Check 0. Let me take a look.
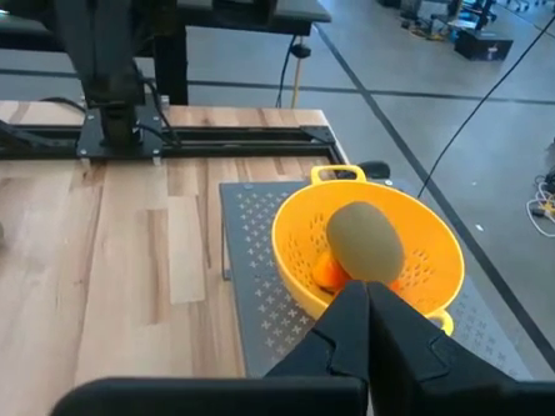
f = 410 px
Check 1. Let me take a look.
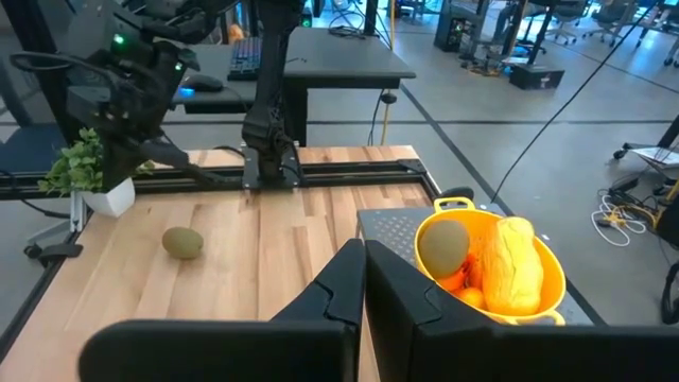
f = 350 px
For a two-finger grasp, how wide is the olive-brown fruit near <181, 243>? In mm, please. 69
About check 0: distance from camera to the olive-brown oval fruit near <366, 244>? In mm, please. 312
